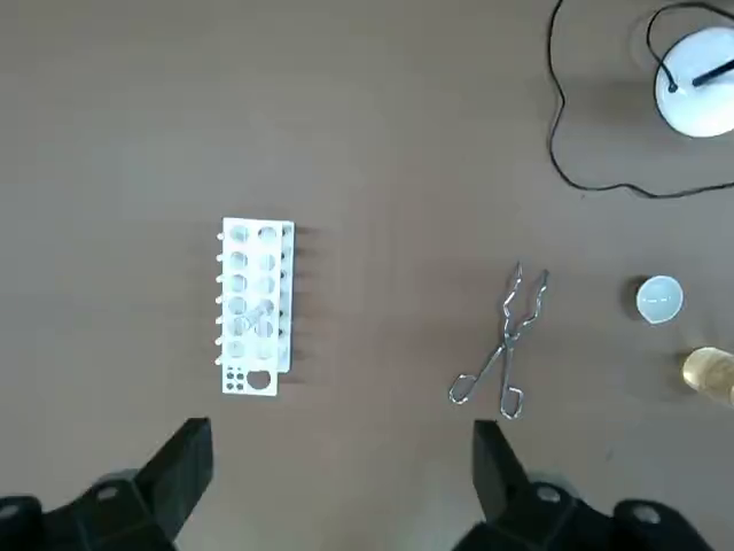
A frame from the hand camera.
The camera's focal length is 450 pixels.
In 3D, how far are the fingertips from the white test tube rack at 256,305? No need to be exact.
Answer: Approximately 42 cm.
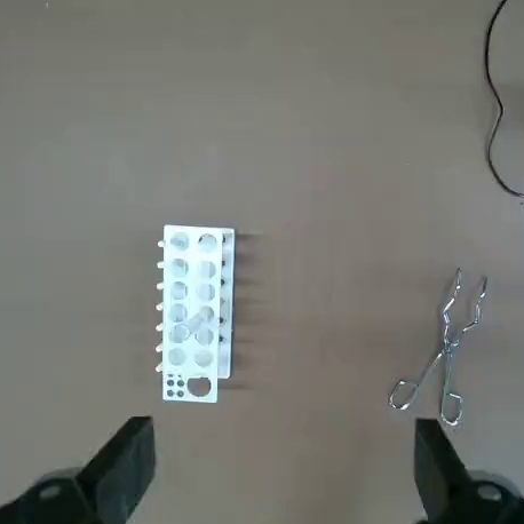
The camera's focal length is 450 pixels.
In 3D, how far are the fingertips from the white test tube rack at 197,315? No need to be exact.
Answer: Approximately 42 cm.
